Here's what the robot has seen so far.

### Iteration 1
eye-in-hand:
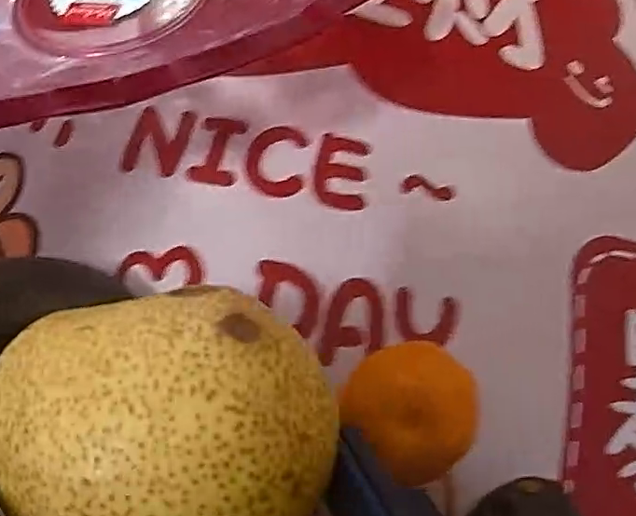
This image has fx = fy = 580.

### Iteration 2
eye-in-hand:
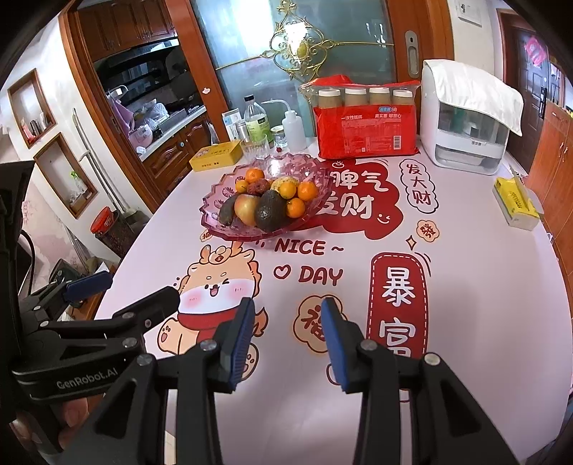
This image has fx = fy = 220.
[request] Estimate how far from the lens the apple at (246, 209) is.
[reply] 16.1 inches
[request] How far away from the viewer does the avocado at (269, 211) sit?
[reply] 15.0 inches
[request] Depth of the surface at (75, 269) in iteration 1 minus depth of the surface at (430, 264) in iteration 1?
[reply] -1.4 inches
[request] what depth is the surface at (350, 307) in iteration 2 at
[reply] 12.2 inches
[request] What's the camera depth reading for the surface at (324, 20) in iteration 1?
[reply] 6.0 inches
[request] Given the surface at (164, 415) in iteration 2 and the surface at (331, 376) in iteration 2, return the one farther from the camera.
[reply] the surface at (331, 376) in iteration 2
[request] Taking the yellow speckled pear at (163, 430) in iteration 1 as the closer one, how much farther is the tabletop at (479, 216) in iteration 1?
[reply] 5.1 inches
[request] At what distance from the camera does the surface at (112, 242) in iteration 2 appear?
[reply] 44.6 inches
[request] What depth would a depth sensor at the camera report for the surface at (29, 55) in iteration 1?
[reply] 8.5 inches
